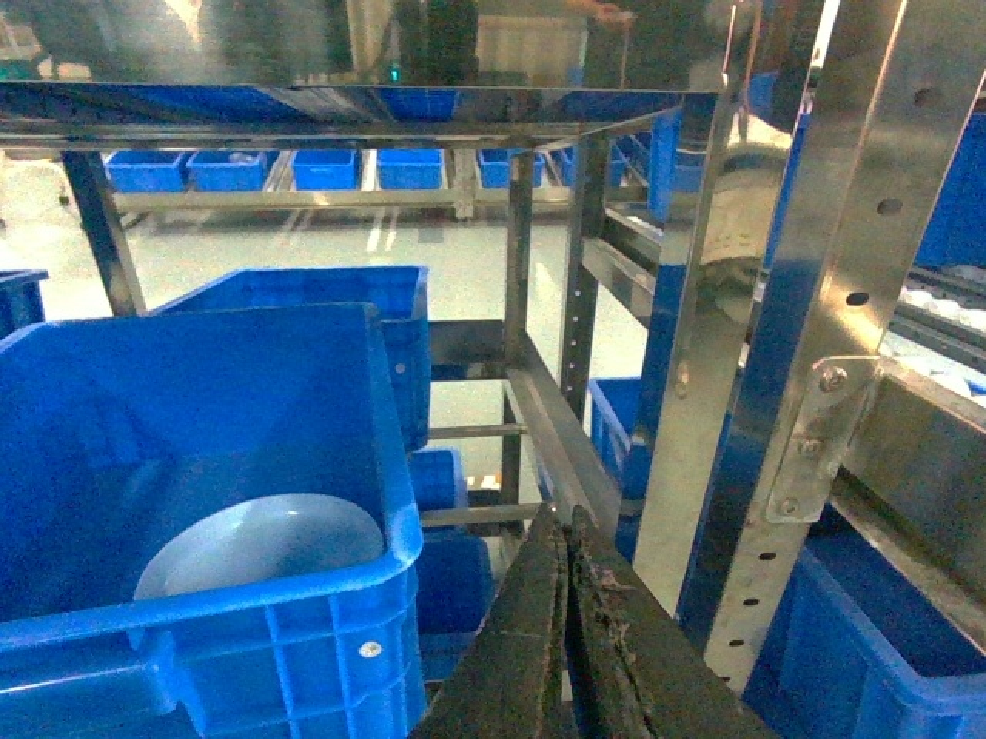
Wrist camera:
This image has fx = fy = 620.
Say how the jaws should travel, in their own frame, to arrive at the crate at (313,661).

left by 9.7 cm, down by 17.8 cm, forward by 9.9 cm

